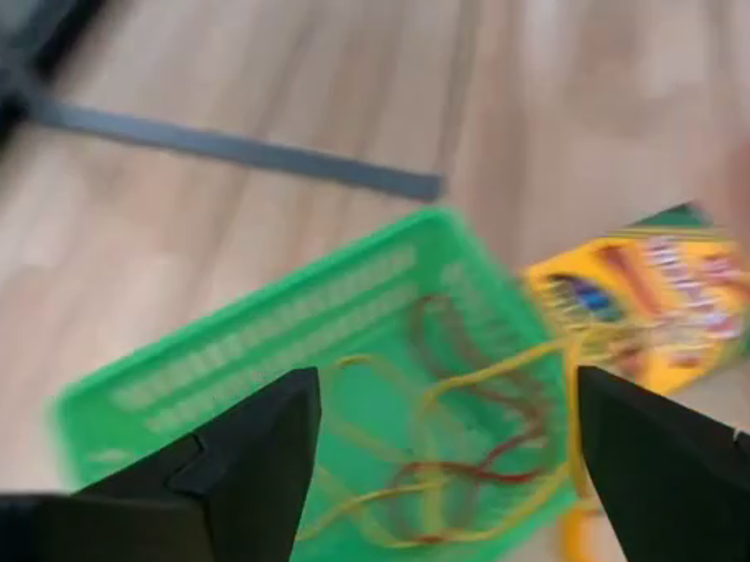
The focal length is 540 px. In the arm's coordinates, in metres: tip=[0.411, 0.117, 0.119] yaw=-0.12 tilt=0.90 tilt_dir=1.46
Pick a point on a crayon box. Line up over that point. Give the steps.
Crayon box: at (660, 309)
Going straight down, the gripper lands at: (432, 505)
Offset right in the picture ≈ 0.098 m
Offset up in the picture ≈ 0.073 m
Picture right, in the arm's axes = (cos(yaw), sin(yaw)) = (cos(-0.12), sin(-0.12)) = (0.993, -0.120)
Picture up, in the arm's axes = (-sin(yaw), cos(yaw)) = (0.120, 0.993)
Move = offset right × picture right + offset up × picture up = 0.098 × (0.993, -0.120) + 0.073 × (0.120, 0.993) = (0.106, 0.061) m
Target = tip + move = (0.411, 0.117) + (0.106, 0.061) = (0.517, 0.178) m
Length of the move = √(0.106² + 0.061²) = 0.122 m
Lined up before moving (within 0.02 m)? 0.122 ≥ 0.02, so no
